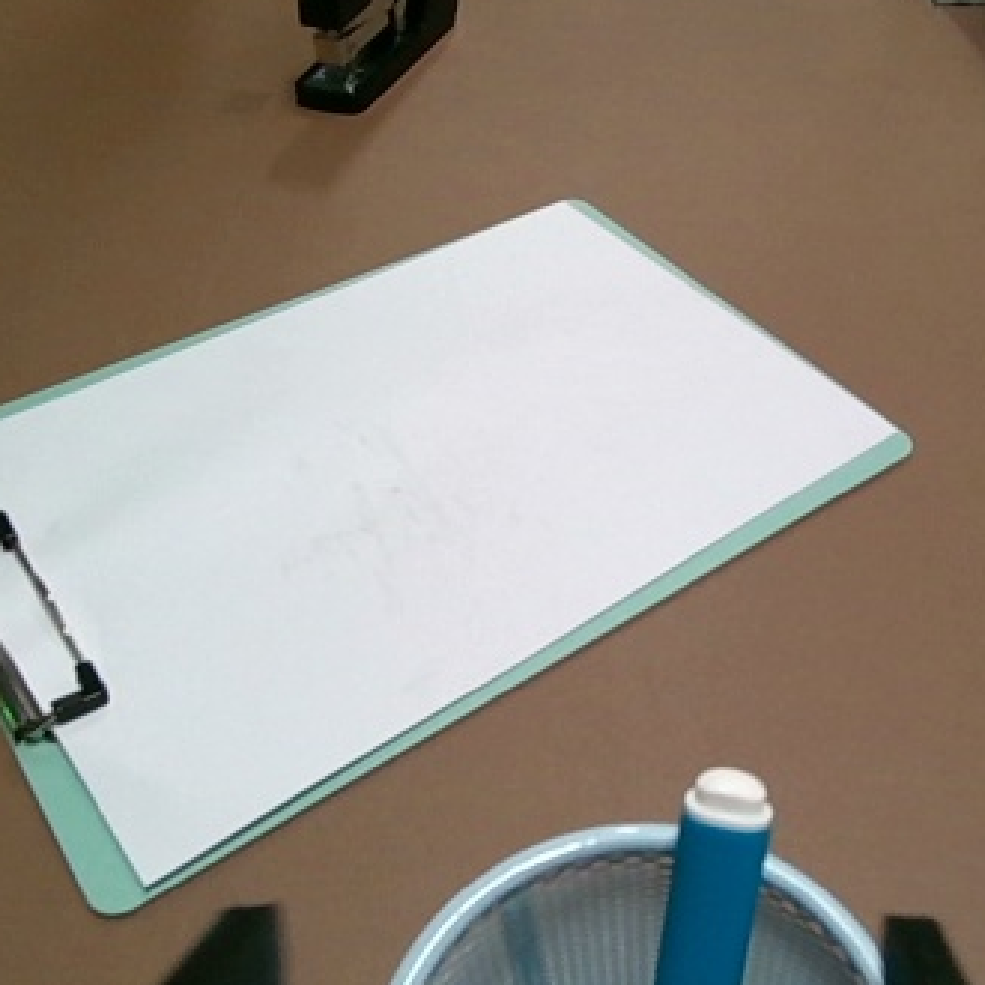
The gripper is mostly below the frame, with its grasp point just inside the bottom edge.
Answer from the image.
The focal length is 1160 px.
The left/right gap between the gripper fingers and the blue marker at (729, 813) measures 0.021 m right.
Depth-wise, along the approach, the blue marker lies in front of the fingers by 0.028 m.
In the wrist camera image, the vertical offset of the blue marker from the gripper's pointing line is 0.011 m up.
